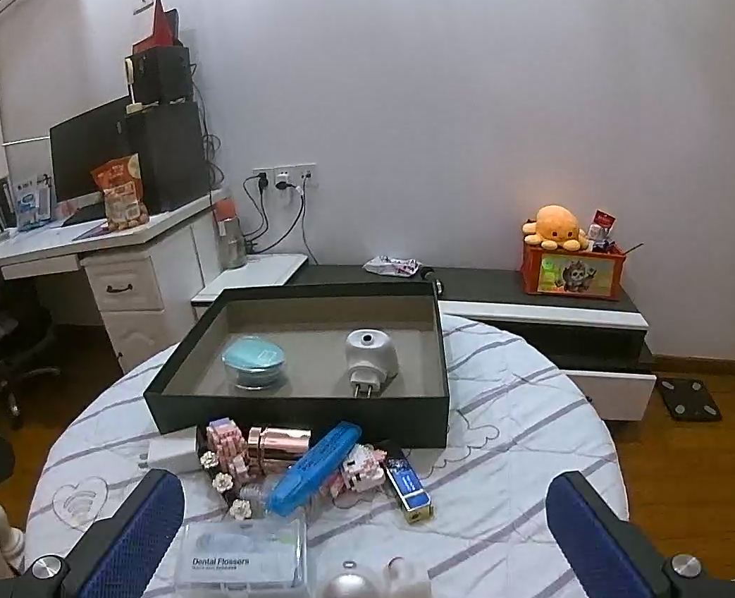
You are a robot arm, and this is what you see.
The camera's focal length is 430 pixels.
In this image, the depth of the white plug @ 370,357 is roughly 415 millimetres.
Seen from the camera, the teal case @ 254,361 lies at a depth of 434 millimetres.
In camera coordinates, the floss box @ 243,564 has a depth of 226 millimetres.
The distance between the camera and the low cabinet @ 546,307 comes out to 1243 millimetres.
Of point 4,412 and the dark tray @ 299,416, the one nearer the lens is the dark tray @ 299,416.
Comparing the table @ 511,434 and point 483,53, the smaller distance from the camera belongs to the table @ 511,434.
